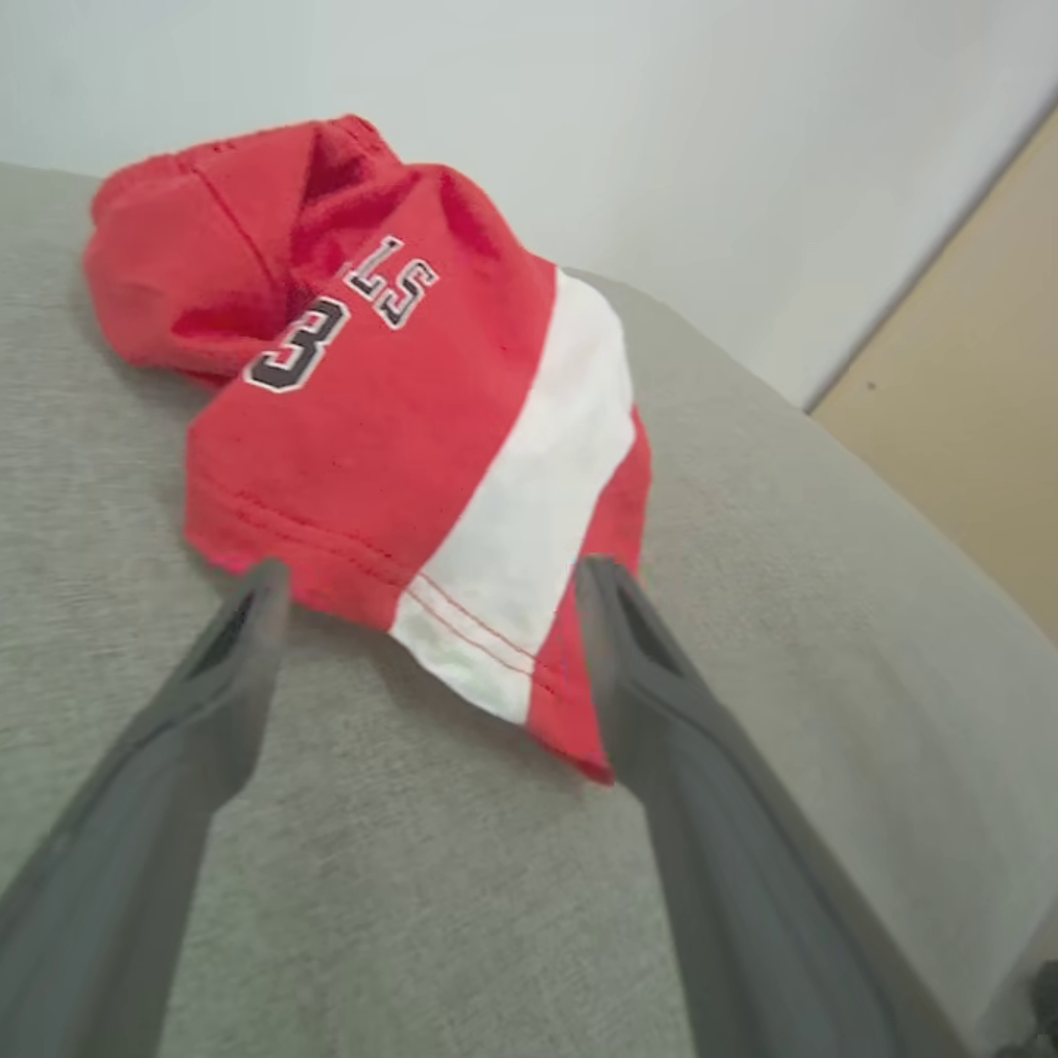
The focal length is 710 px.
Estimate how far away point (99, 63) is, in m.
0.456
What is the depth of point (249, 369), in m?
0.179
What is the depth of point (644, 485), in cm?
22.3
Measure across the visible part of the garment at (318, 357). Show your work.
Actual span ≈ 18.6 cm
Opposite edges: (94, 231), (639, 539)
Span in the image = sqrt((639 - 94)^2 + (539 - 231)^2) = 626 px
